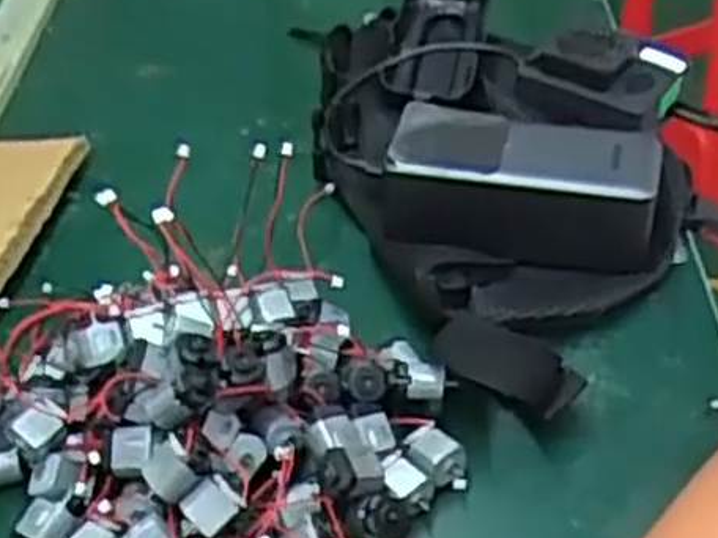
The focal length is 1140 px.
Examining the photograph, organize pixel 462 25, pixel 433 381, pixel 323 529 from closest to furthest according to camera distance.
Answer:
pixel 323 529, pixel 433 381, pixel 462 25

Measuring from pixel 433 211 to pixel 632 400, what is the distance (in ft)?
0.443

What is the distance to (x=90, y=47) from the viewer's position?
0.811m

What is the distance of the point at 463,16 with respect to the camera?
69.9 cm

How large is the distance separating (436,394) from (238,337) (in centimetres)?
8.7

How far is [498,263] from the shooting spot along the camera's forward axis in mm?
546

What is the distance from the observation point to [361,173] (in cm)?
59.6

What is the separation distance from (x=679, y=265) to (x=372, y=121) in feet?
0.607

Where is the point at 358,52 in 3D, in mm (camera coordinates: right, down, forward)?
(0, -137, 722)

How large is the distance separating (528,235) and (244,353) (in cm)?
16.9

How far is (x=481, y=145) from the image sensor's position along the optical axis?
55.0 cm

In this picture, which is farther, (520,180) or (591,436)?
(520,180)

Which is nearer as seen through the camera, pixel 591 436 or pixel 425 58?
pixel 591 436

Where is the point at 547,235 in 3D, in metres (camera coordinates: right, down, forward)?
(0.090, -0.016, 0.543)

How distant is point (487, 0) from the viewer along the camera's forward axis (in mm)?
712

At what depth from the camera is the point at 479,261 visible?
535mm

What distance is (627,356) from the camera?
50.5cm

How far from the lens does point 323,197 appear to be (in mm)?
590

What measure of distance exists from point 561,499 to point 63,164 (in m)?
0.338

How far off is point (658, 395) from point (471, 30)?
0.300 m

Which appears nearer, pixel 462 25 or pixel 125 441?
pixel 125 441

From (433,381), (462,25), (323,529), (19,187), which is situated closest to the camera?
(323,529)

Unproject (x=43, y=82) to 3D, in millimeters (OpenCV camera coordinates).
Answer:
(-212, -125, 772)
